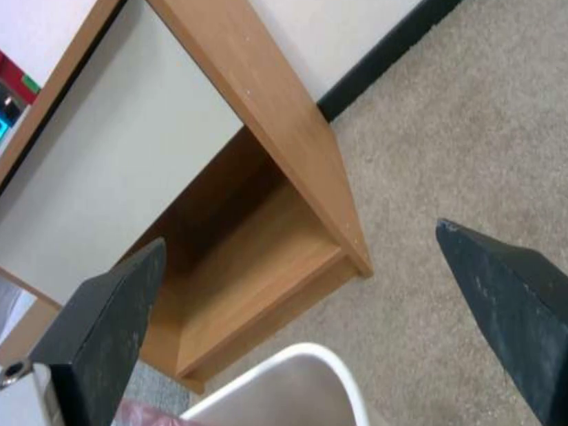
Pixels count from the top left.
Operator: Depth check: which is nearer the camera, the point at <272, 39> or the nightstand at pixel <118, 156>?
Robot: the nightstand at pixel <118, 156>
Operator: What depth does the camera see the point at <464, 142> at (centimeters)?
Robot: ~55.5 cm
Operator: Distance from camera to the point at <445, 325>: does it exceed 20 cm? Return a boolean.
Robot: true
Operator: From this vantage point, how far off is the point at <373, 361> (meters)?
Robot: ~0.484 m
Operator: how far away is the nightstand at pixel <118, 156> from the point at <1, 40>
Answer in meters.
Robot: ~0.472 m
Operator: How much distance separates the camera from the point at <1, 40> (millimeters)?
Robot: ~635 mm
